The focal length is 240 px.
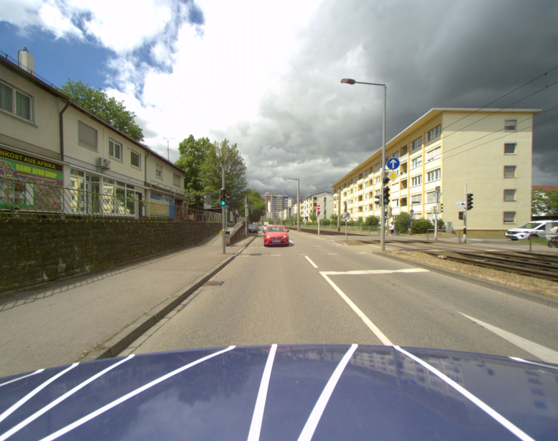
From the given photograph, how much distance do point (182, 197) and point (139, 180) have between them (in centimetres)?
847

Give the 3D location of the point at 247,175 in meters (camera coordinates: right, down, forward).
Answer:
(-4.03, -5.54, 29.91)

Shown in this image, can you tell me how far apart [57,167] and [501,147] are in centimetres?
4008

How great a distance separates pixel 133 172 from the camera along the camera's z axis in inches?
739

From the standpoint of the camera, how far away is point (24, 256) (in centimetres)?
499

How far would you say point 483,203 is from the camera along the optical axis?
91.2 feet

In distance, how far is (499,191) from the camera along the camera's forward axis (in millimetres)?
27727

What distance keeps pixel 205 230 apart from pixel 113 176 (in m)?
7.36

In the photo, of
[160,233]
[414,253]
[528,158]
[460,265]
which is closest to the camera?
[460,265]

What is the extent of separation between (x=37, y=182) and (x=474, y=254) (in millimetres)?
20660

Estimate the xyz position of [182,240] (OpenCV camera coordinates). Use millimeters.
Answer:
(-5752, 1181, 13980)

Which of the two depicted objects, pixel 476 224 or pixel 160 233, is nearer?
pixel 160 233

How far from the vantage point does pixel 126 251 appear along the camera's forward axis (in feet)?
28.2

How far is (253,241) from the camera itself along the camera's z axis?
22.3 meters

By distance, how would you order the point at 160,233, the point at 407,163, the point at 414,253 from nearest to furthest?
the point at 160,233 → the point at 414,253 → the point at 407,163

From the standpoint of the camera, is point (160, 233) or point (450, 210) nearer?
point (160, 233)

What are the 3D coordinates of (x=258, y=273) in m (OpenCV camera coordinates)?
(-0.73, 1.81, 8.06)

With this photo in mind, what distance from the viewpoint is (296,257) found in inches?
466

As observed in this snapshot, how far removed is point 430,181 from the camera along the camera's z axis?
31.0 m

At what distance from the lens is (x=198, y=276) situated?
706 cm

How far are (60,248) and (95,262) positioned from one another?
3.88 ft

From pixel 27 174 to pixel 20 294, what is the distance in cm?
843

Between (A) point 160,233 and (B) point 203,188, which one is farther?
(B) point 203,188
